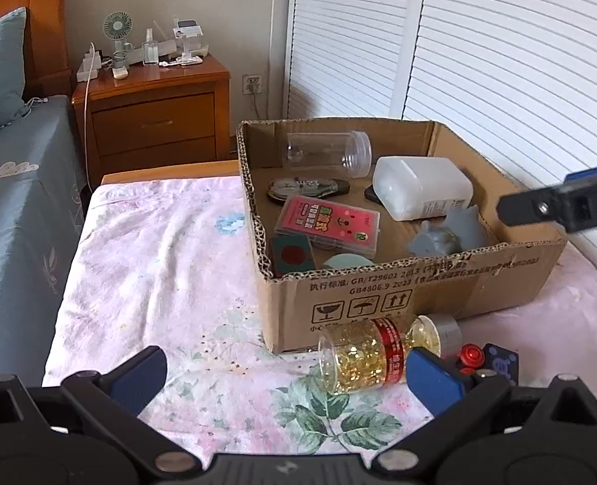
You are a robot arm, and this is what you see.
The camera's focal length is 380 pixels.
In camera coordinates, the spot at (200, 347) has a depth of 25.6 centimeters.
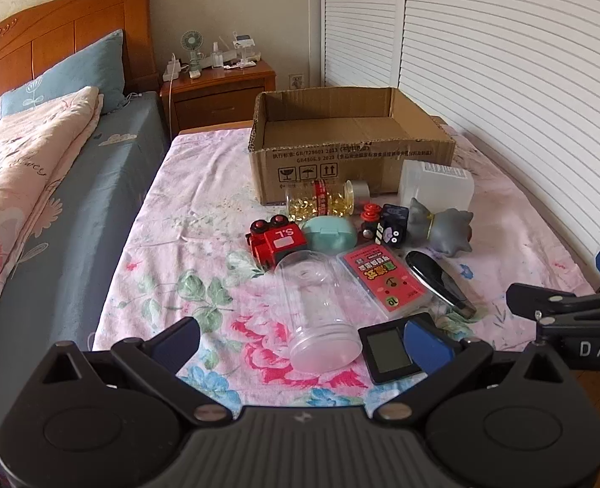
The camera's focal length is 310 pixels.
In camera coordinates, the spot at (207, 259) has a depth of 32.2 centimeters.
